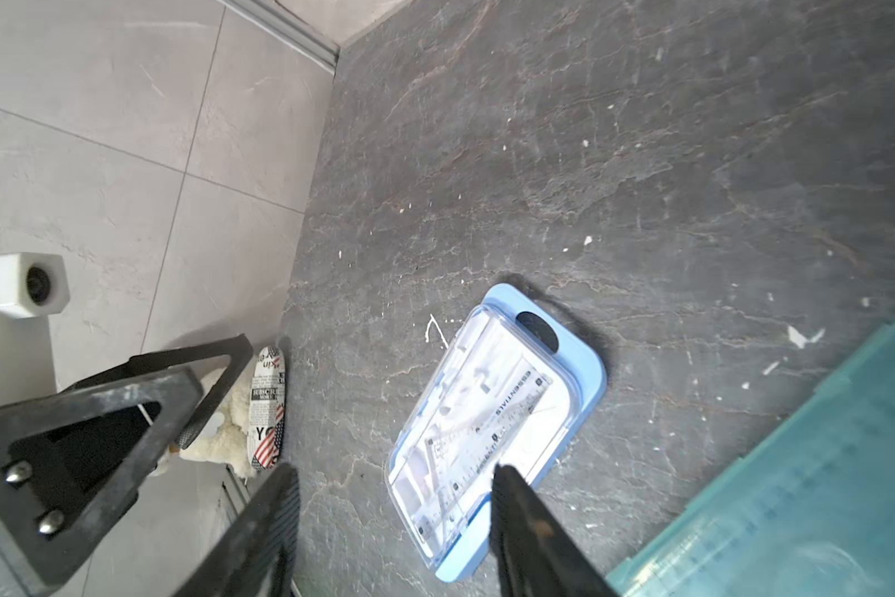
The teal translucent board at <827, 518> lies to the gripper's right.
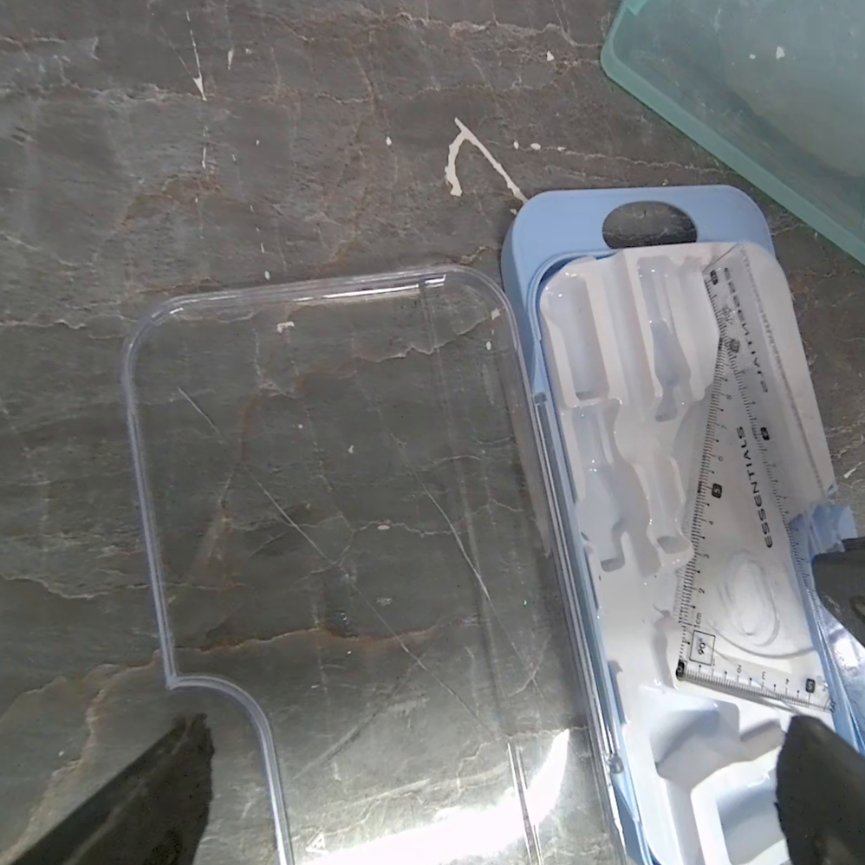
The ruler at <743, 634> lies to the gripper's right.
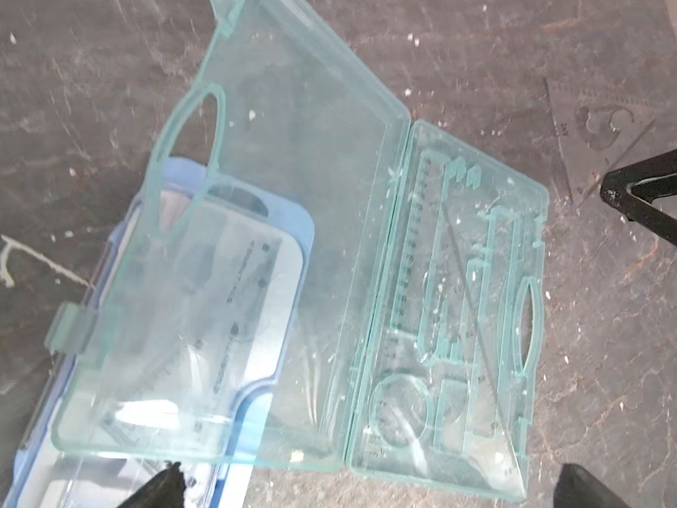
The teal translucent board at <339, 282> lies to the gripper's left.
